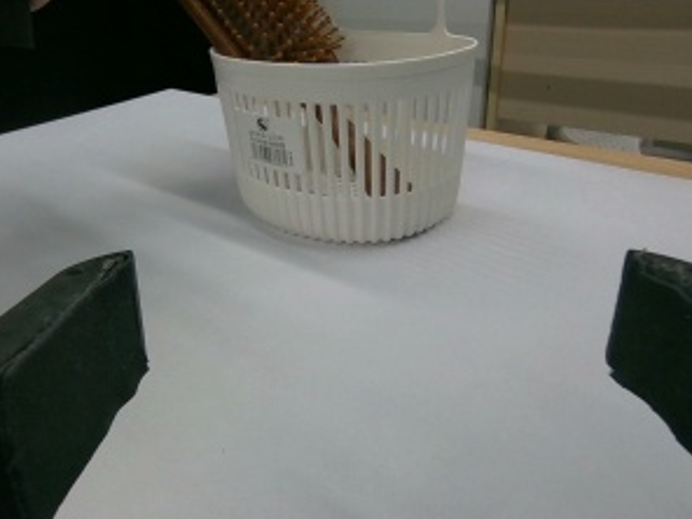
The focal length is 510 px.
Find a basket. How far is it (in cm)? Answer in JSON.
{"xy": [351, 157], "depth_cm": 26.3}
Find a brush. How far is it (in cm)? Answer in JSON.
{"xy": [253, 3], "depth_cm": 30.4}
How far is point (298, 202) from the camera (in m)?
0.282
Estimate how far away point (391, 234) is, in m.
0.288
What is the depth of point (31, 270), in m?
0.286
